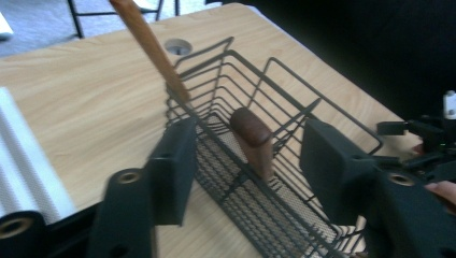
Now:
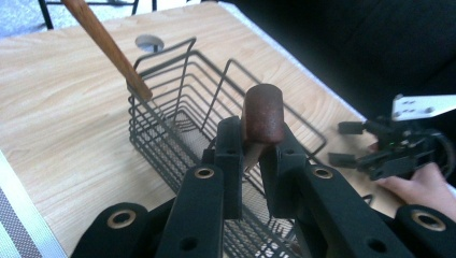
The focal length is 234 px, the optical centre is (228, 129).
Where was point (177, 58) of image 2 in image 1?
[214, 59]
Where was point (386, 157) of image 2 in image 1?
[437, 160]
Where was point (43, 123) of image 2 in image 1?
[81, 127]
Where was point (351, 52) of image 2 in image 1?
[380, 48]
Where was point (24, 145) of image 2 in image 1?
[64, 150]
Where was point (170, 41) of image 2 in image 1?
[197, 44]
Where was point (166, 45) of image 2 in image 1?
[195, 48]
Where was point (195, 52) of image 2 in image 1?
[231, 52]
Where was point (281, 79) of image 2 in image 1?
[312, 77]
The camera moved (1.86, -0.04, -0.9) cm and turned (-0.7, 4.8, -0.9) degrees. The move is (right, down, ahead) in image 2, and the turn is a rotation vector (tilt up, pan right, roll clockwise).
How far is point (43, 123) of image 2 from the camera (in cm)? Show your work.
In image 1: (81, 127)
Lens distortion: small
Without the rotation = (81, 127) rotated by (0.7, -4.8, 0.9) degrees = (52, 121)
Disparity in x = 52 - 43 = 9 px, too small to triangulate
Depth by eye ≈ 27.7 cm
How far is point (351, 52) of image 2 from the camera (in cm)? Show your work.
In image 1: (380, 48)
Lens distortion: small
Without the rotation = (380, 48) rotated by (0.7, -4.8, 0.9) degrees = (355, 51)
Disparity in x = 355 - 351 = 4 px, too small to triangulate
Depth by eye ≈ 114.1 cm
